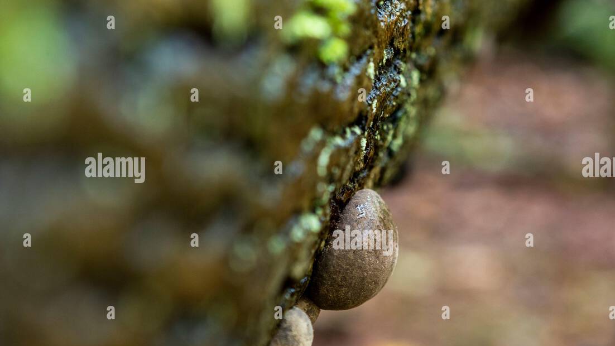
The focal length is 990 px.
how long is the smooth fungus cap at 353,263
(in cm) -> 3.4
